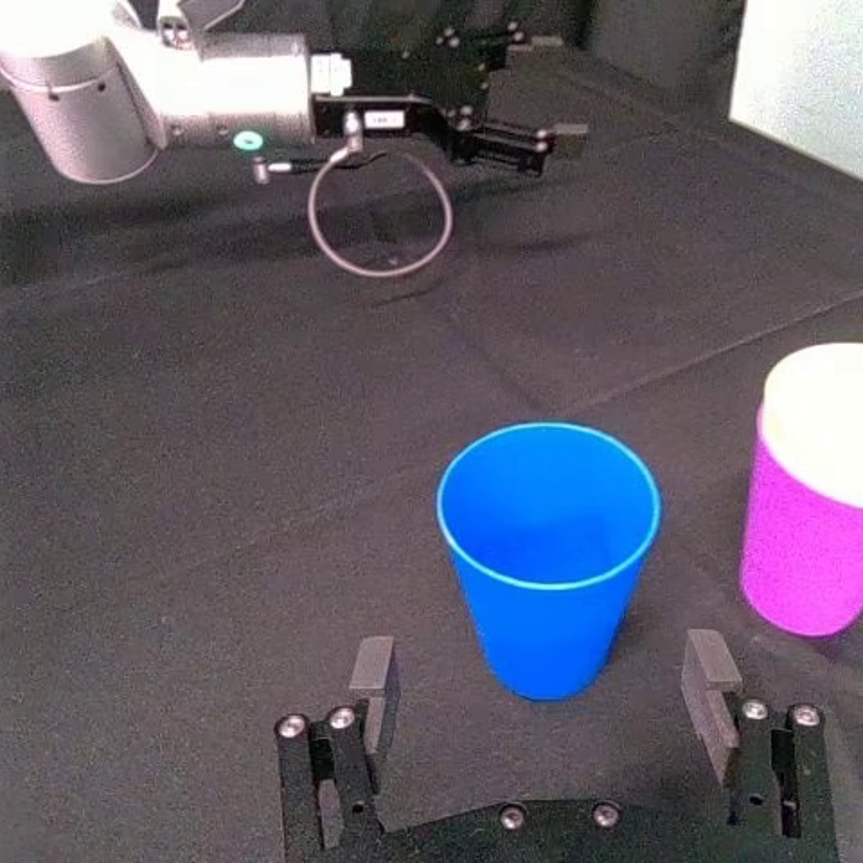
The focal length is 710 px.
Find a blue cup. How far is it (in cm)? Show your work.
Position in the image: (547, 504)
Edge pixels: (520, 425), (602, 664)
Size in the image = sqrt((602 - 520)**2 + (664 - 425)**2) = 253 px
Real size ~ 8.4 cm
Distance from the camera = focal length * real size / size in the image = 710 * 8.4 / 253 = 23.6 cm
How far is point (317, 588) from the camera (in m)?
0.283
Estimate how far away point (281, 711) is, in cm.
24.6
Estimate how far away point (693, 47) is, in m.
0.824
